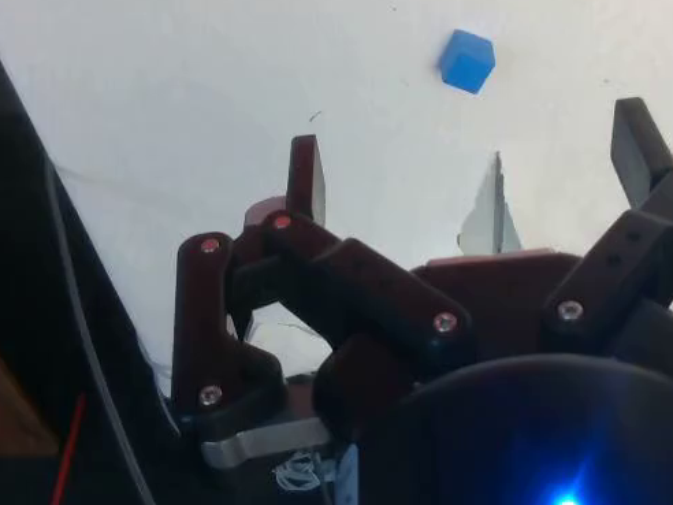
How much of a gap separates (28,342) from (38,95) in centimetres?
70.0

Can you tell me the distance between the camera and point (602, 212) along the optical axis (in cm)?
73.1

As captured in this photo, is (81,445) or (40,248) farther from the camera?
(40,248)

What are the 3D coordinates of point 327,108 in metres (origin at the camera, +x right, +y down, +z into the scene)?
(-0.007, -0.114, 0.659)

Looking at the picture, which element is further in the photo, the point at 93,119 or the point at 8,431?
the point at 8,431

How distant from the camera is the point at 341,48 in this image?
61.7 cm

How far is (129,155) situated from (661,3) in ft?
1.41

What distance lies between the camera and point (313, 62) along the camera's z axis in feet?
2.05

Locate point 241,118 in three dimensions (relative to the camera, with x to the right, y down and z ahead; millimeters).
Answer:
(-77, -108, 670)

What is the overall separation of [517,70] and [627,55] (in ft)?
0.26

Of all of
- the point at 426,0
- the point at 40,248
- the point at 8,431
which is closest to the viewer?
the point at 426,0

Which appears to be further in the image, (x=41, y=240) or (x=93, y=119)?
(x=41, y=240)

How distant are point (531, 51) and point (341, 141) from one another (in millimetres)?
167

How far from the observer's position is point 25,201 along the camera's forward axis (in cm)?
137.4

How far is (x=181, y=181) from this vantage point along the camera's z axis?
2.385ft

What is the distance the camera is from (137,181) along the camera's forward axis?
0.73m

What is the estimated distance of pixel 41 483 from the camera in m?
1.20

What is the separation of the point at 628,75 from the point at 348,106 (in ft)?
0.70

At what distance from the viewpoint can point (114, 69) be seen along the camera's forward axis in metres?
0.64

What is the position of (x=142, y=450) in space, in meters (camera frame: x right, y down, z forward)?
(-0.279, 0.286, 1.211)

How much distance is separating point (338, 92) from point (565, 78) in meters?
0.17

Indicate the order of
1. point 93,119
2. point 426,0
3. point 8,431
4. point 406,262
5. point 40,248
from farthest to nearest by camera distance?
point 40,248
point 8,431
point 406,262
point 93,119
point 426,0

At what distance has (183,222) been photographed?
0.77m
